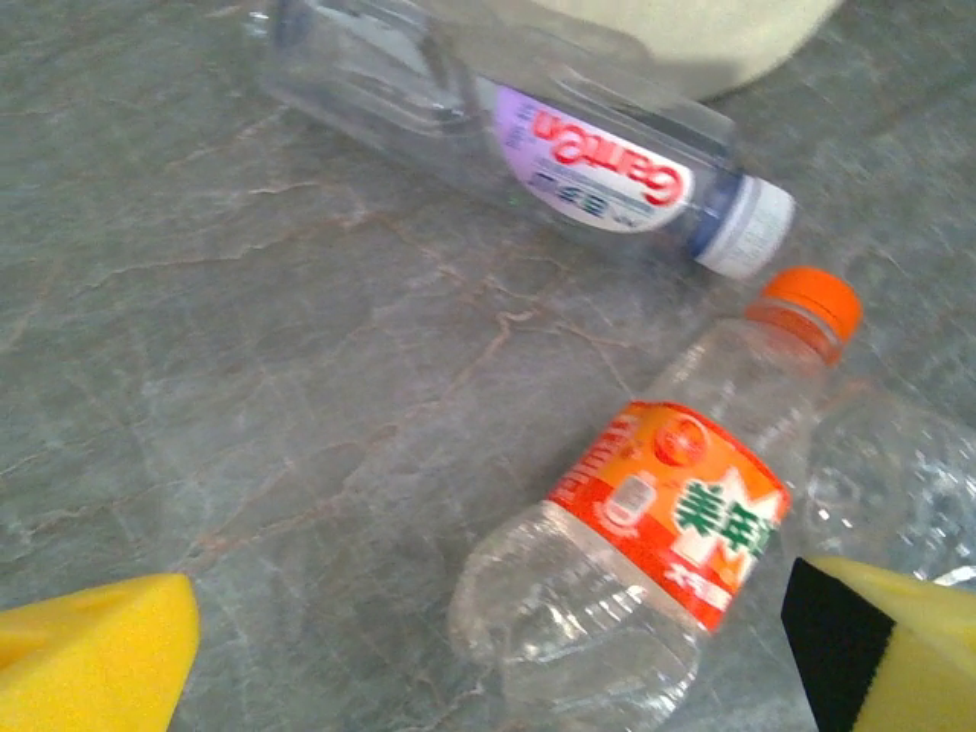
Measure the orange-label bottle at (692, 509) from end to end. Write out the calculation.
Physical size ≈ 5.0 cm
Edge pixels: (601, 435), (755, 560)
Apparent size = √((755 - 601)² + (560 - 435)²) = 198 px
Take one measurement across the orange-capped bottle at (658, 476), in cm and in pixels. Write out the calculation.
Physical size ≈ 5.3 cm
Edge pixels: (609, 424), (749, 572)
Apparent size = √((749 - 609)² + (572 - 424)²) = 204 px
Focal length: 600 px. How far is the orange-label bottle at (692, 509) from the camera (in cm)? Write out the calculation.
Distance = focal length · physical size / apparent size = 600 · 5.0 / 198 = 15.2 cm
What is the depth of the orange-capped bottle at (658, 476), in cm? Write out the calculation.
Distance = focal length · physical size / apparent size = 600 · 5.3 / 204 = 15.6 cm
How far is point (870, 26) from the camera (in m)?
0.26
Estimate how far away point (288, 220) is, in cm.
21.8
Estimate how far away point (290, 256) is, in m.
0.21
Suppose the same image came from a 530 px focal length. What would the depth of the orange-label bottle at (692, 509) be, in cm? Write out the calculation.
Distance = focal length · physical size / apparent size = 530 · 5.0 / 198 = 13.4 cm
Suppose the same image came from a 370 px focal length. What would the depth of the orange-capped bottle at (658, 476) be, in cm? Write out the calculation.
Distance = focal length · physical size / apparent size = 370 · 5.3 / 204 = 9.6 cm
